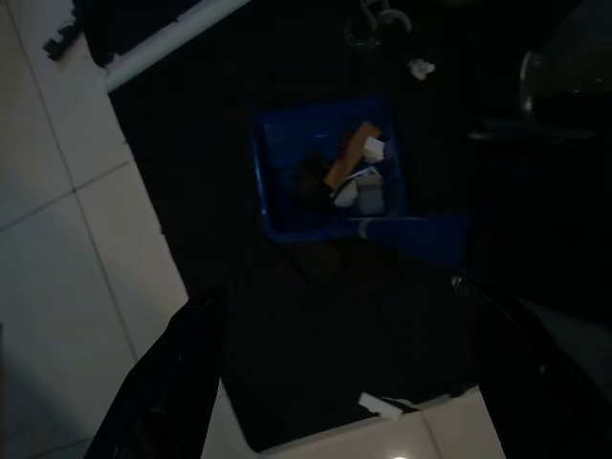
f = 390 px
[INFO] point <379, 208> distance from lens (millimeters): 722
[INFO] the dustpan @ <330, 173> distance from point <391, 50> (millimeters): 257
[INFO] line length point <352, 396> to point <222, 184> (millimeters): 494
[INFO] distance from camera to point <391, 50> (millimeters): 720
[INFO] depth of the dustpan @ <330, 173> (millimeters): 720
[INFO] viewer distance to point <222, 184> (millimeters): 800
